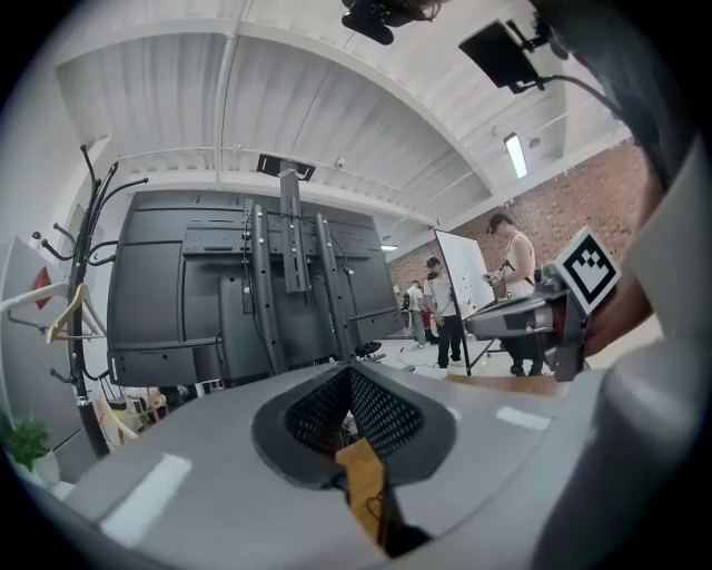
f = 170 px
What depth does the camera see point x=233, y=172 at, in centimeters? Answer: The depth is 147 cm.
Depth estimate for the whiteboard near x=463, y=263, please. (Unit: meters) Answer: It's roughly 1.56 m from the lens.
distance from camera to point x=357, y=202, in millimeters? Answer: Maybe 2378 mm.
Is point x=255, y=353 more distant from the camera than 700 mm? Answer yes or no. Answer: No.
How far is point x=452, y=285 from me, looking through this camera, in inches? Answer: It's 53 in away.
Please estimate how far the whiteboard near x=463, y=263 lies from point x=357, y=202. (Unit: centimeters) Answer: It comes to 169 cm.
